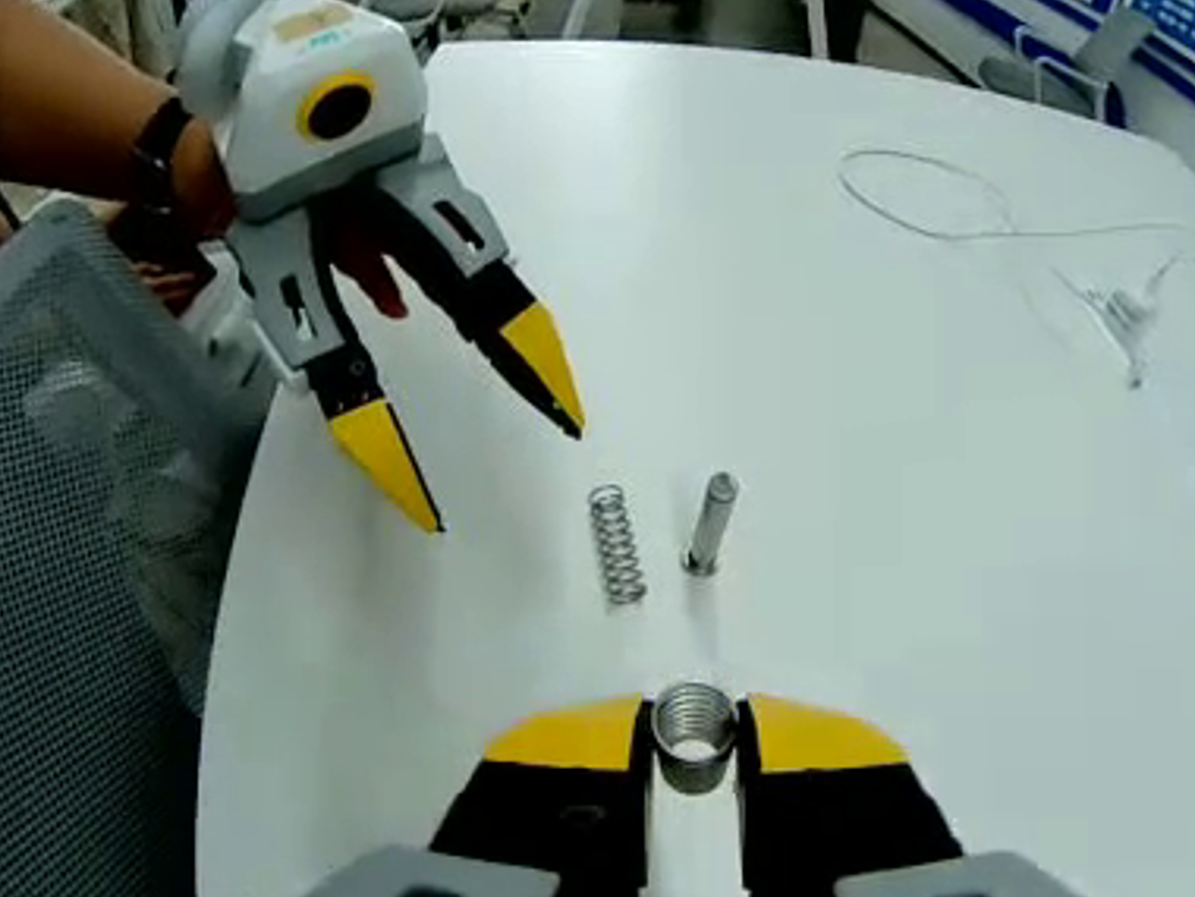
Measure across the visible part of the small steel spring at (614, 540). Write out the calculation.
Real size ≈ 5.2 cm
Opposite edges: (603, 485), (628, 602)
Apparent size = sqrt((628 - 603)^2 + (602 - 485)^2) = 120 px
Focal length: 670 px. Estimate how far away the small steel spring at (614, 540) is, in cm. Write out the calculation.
Depth = focal length * real size / apparent size = 670 * 5.2 / 120 = 29.0 cm
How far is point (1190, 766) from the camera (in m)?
0.225
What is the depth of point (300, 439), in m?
0.292
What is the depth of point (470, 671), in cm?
23.3
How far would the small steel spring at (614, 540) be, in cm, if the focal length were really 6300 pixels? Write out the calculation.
Depth = focal length * real size / apparent size = 6300 * 5.2 / 120 = 273.0 cm
